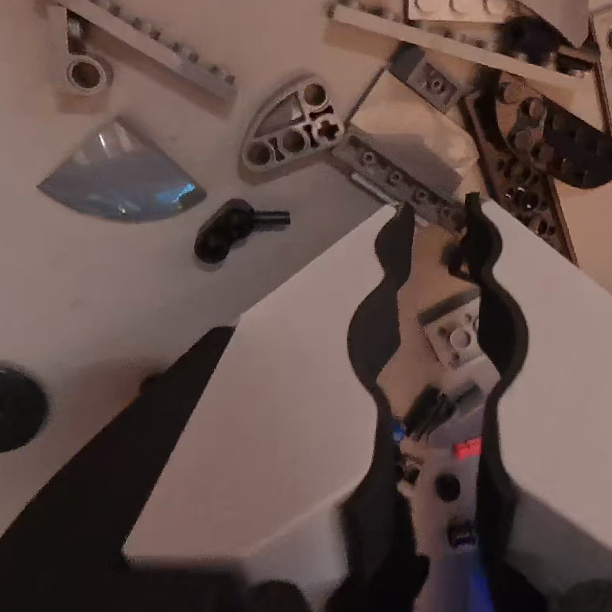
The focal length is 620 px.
At what distance from the camera does the spot at pixel [570, 364] appear?
A. 18 mm B. 82 mm C. 38 mm
B
Need depth of the spot at pixel [255, 130] from the camera.
A. 137 mm B. 280 mm
A
Quick one: the spot at pixel [52, 304] or the spot at pixel [319, 350], which is farther out from the camera?
A. the spot at pixel [52, 304] B. the spot at pixel [319, 350]
A
Tell me the distance from the camera to the spot at pixel [372, 425].
A. 10 mm B. 79 mm C. 39 mm D. 20 mm
B
I'm checking: the spot at pixel [458, 402] further than 400 mm from the camera?
A. Yes B. No
B
So how far away from us is the spot at pixel [216, 466] in this picture?
A. 133 mm B. 78 mm C. 226 mm
B
